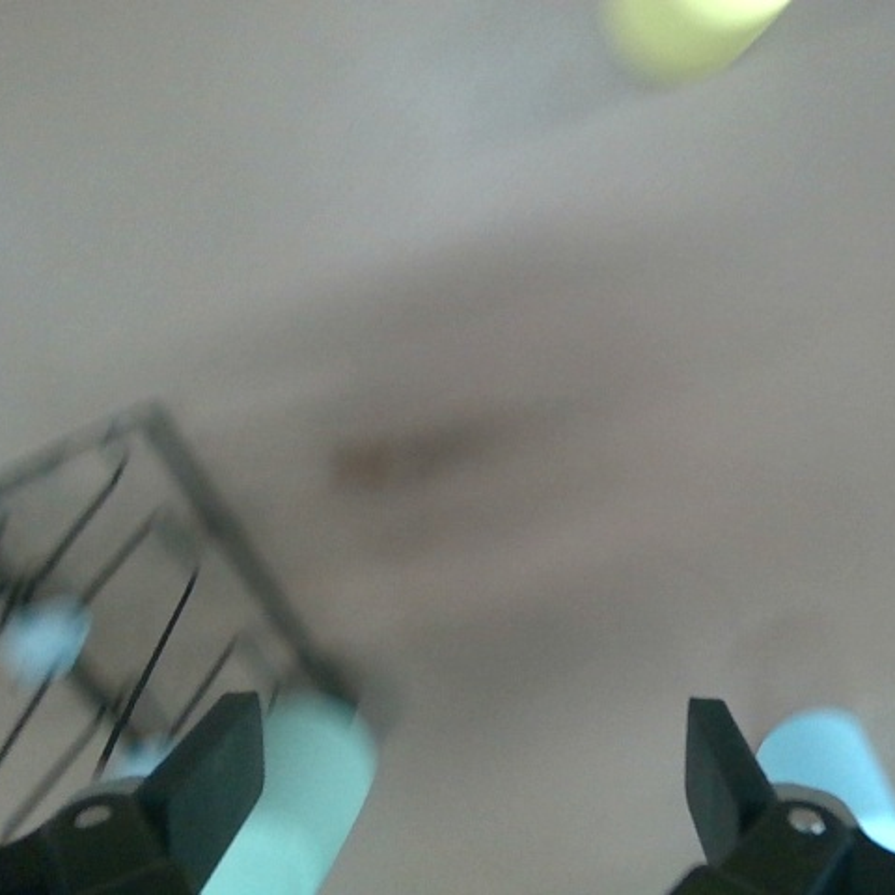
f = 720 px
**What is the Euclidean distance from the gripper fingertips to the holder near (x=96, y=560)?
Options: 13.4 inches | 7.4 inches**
13.4 inches

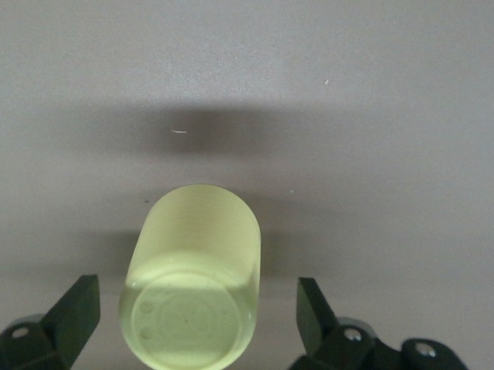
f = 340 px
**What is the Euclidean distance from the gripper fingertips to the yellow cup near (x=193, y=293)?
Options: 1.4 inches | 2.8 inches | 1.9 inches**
1.4 inches

